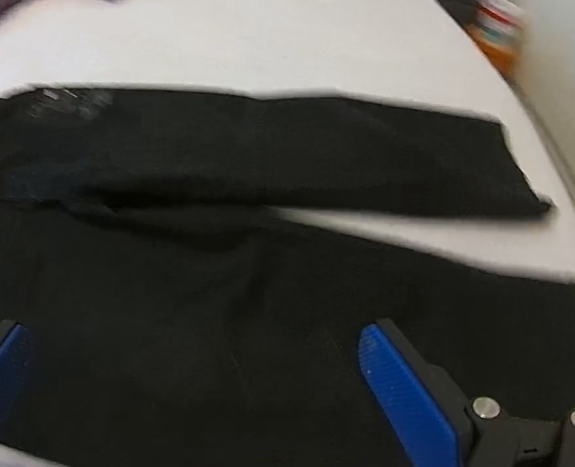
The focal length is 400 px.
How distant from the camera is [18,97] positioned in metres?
0.42

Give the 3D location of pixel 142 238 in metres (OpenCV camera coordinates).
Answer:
(-0.115, 0.005, 0.306)

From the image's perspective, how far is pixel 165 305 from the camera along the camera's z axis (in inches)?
10.82

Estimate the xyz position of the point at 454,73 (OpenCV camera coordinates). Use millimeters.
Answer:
(311, -268, 633)

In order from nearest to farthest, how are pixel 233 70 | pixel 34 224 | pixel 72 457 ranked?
pixel 72 457 < pixel 34 224 < pixel 233 70

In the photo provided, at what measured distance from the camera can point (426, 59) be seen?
0.65 metres

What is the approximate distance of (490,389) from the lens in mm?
264

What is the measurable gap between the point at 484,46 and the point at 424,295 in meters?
1.85

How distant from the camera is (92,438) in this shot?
216 millimetres

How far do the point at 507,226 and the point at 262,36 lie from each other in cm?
50.0

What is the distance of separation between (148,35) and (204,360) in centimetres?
60.3

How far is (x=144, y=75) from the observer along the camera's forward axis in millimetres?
533

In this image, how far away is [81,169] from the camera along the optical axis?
34.9 centimetres

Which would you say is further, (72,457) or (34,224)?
(34,224)

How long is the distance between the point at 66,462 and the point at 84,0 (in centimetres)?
95.8

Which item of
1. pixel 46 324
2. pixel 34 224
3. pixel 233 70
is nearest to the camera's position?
pixel 46 324

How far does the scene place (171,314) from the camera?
0.27 meters

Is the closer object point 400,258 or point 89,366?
point 89,366

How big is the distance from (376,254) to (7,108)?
46.7 cm

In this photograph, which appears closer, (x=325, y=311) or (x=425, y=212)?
(x=325, y=311)

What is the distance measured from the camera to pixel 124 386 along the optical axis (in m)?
0.24

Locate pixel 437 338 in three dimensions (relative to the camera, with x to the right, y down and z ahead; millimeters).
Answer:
(116, 79, 284)

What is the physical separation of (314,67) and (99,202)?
1.313ft
